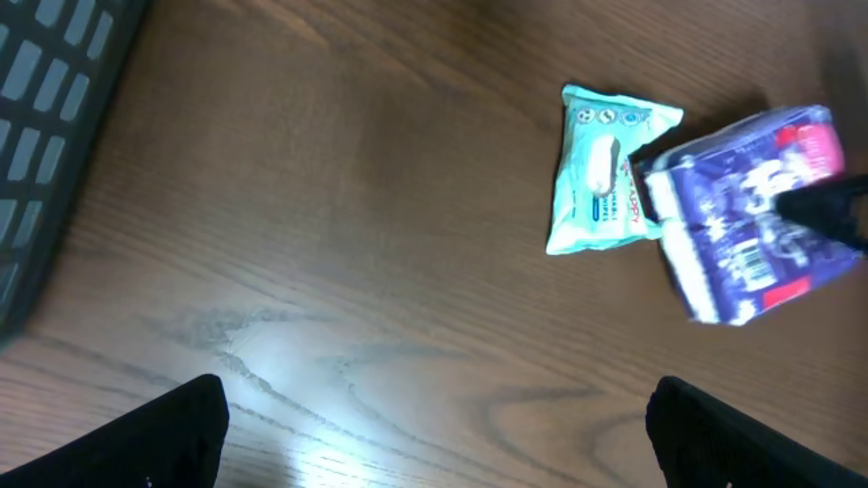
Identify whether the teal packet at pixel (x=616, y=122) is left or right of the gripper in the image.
Right for the teal packet at pixel (x=616, y=122).
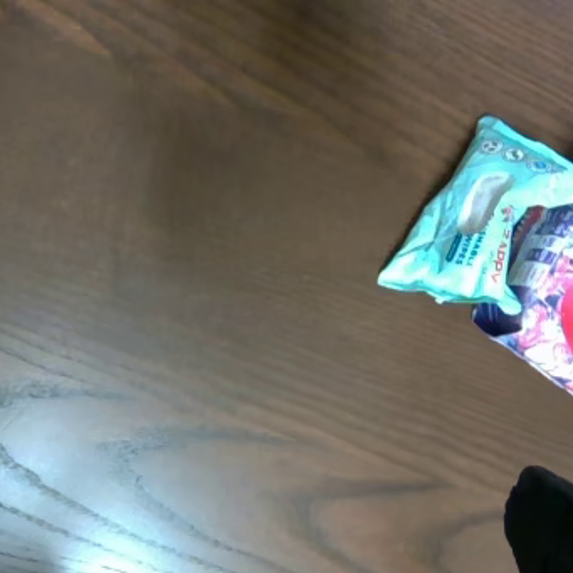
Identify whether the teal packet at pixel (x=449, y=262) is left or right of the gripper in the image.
Right for the teal packet.
